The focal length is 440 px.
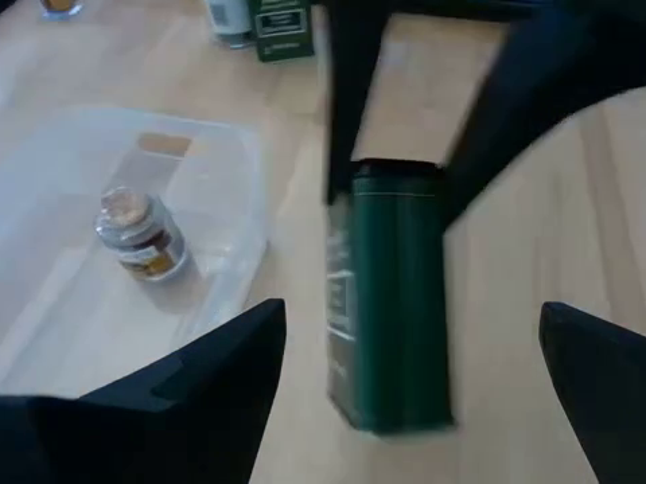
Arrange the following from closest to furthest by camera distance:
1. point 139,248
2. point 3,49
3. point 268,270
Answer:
1. point 139,248
2. point 268,270
3. point 3,49

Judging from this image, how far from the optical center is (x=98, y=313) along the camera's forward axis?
295 mm

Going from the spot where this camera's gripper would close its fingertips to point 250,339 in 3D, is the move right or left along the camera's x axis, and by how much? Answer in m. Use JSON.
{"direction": "left", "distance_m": 0.034}

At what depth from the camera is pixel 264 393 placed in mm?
92

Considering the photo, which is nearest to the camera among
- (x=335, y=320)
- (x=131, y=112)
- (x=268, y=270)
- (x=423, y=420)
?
(x=423, y=420)

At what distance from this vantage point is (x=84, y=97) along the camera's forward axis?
426 millimetres

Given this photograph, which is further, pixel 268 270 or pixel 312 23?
pixel 312 23

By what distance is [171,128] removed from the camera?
39.4 cm

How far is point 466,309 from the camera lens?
279mm

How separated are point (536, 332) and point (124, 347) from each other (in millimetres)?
259

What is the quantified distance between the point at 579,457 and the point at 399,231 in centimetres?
19.7

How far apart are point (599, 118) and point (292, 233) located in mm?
301

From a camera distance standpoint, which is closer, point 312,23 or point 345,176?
point 345,176

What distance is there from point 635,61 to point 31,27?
58.9 centimetres

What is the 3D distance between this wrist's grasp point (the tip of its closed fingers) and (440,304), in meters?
0.024

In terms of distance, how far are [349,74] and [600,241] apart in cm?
27.7

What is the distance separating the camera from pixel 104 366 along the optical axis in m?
0.274

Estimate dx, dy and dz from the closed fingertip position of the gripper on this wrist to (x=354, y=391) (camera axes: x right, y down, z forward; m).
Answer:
(-0.011, 0.025, 0.022)

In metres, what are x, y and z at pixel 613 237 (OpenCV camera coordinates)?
(0.215, -0.004, 0.303)

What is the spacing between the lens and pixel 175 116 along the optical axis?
404 millimetres

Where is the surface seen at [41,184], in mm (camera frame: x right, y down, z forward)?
(-222, -45, 364)

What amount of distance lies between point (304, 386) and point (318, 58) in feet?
1.080

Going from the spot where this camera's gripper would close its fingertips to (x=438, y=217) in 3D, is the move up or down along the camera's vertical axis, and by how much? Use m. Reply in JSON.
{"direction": "up", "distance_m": 0.028}

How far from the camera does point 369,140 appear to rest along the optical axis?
374 millimetres

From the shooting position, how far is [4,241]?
1.095ft

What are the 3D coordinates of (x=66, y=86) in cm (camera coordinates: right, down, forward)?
(-24.3, -14.8, 43.7)

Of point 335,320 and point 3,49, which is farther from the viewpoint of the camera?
point 3,49
